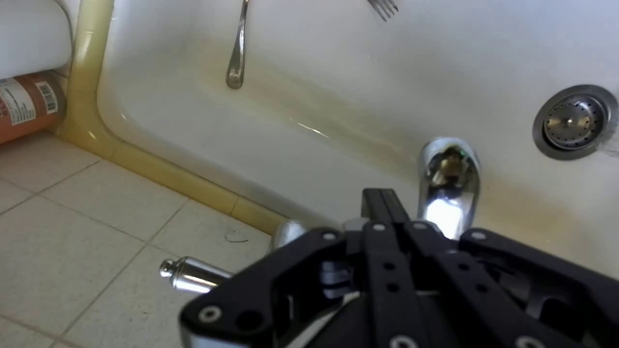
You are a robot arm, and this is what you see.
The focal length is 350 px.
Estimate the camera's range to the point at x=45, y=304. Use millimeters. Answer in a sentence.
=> Along the camera's viewing axis, the point at x=45, y=304 is 255 mm out.
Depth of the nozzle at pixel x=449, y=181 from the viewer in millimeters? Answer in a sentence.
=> From the viewpoint of this photo, the nozzle at pixel x=449, y=181 is 170 mm away.
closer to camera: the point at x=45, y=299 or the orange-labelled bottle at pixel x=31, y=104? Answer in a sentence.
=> In this photo, of the point at x=45, y=299 and the orange-labelled bottle at pixel x=31, y=104, the one closer to the camera is the point at x=45, y=299.
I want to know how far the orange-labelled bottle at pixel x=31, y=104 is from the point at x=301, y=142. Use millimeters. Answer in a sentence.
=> Taking depth into account, the orange-labelled bottle at pixel x=31, y=104 and the point at x=301, y=142 are 320 mm apart.
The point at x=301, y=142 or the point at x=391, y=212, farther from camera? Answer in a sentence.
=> Checking the point at x=301, y=142 against the point at x=391, y=212, the farther from the camera turns out to be the point at x=301, y=142.
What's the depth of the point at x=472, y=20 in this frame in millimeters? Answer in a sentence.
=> The estimated depth of the point at x=472, y=20 from the camera is 466 mm.
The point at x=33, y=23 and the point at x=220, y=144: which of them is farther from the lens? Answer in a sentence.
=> Between the point at x=33, y=23 and the point at x=220, y=144, the one lying at greater depth is the point at x=220, y=144.
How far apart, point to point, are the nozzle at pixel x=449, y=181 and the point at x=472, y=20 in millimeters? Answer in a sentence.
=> distance from the nozzle at pixel x=449, y=181 to the point at x=472, y=20 is roughly 389 mm
